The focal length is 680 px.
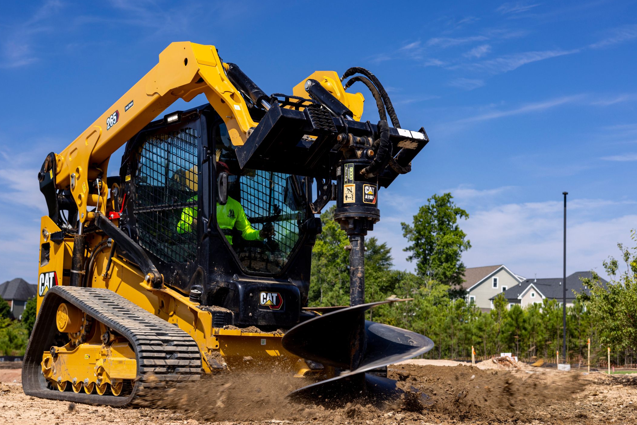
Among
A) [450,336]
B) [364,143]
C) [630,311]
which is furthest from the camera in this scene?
[450,336]

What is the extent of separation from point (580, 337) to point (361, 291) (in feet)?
81.5

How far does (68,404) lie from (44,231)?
11.7ft

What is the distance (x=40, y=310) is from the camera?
8992mm

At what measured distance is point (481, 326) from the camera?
87.4 ft

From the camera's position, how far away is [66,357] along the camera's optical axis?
8.36 metres

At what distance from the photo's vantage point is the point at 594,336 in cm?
2706

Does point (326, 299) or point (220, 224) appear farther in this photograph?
point (326, 299)

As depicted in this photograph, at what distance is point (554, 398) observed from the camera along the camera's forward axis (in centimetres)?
727

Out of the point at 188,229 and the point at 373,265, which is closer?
the point at 188,229

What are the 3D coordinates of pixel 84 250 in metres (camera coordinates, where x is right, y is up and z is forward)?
(-3.24, -0.53, 9.33)

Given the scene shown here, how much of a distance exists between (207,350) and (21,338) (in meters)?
31.6

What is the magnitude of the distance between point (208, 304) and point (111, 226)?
2180 mm

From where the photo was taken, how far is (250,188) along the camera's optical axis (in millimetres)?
7640

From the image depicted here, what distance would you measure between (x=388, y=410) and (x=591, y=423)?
1.89 m

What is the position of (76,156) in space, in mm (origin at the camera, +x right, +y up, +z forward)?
(-3391, 784, 9417)

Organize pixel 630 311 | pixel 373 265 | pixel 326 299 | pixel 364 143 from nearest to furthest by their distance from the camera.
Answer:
pixel 364 143, pixel 630 311, pixel 326 299, pixel 373 265

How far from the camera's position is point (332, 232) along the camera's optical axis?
42158mm

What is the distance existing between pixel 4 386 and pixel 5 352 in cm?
2499

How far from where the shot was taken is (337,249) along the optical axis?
41.9 meters

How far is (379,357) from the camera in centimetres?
616

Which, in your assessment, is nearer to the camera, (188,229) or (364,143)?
(364,143)

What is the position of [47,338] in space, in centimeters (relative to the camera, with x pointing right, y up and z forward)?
(-366, -171, 908)
